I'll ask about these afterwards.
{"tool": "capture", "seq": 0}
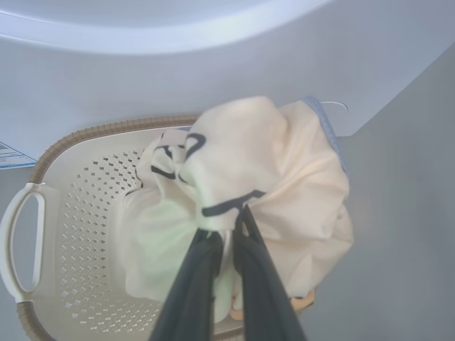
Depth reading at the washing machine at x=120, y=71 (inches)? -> 8.0
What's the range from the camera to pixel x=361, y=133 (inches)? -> 16.0
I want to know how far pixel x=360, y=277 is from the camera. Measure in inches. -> 13.1
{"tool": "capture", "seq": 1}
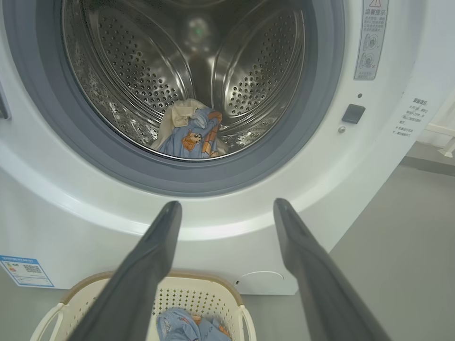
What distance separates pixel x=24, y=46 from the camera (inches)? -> 8.2
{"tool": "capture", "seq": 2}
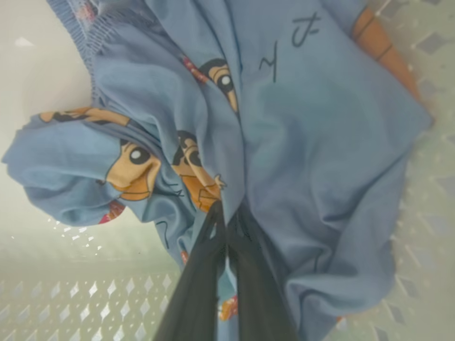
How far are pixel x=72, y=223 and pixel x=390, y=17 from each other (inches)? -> 5.6
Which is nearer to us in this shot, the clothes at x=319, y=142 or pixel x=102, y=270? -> clothes at x=319, y=142
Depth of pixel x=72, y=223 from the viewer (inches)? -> 4.1
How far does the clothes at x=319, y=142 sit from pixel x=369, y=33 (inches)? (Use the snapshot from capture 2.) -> 1.4
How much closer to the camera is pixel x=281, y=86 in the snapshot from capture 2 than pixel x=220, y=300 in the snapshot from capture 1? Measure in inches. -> 13.7
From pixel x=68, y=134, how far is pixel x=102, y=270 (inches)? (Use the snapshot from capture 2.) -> 4.2
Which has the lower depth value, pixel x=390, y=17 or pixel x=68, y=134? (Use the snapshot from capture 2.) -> pixel x=390, y=17
